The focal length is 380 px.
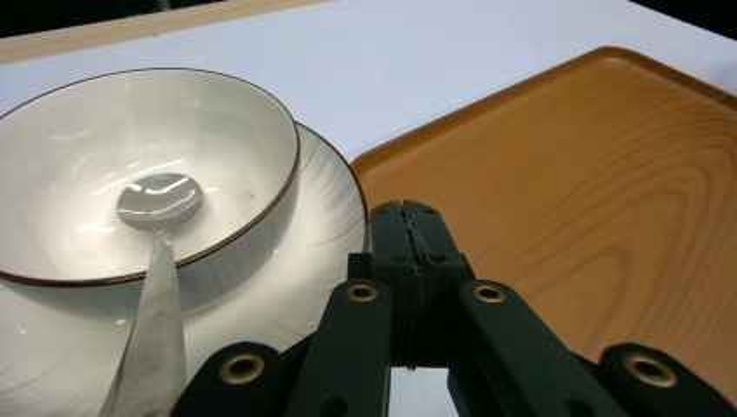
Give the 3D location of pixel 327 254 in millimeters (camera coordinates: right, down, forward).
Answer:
(-21, 23, 189)

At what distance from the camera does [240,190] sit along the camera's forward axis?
19.2 centimetres

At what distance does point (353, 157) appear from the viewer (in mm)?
263

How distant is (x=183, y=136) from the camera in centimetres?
18.4

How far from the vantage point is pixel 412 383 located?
0.547 feet

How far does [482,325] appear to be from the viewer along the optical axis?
6.3 cm

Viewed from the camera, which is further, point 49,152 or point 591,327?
point 591,327

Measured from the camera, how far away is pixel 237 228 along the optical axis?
18.5 cm

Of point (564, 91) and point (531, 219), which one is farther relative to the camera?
point (564, 91)

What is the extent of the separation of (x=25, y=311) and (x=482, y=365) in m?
0.20

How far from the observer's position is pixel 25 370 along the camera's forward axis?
144 mm

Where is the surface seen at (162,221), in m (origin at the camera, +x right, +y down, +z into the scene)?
(-0.093, 0.006, 0.169)

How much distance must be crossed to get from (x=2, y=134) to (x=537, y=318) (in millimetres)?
189

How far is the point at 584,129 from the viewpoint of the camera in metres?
0.31

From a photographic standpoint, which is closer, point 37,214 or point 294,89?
point 37,214

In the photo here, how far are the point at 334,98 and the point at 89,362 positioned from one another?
9.18 inches

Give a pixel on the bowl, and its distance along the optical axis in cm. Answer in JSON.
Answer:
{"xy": [139, 174], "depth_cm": 17.9}

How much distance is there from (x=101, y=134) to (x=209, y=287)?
0.324ft
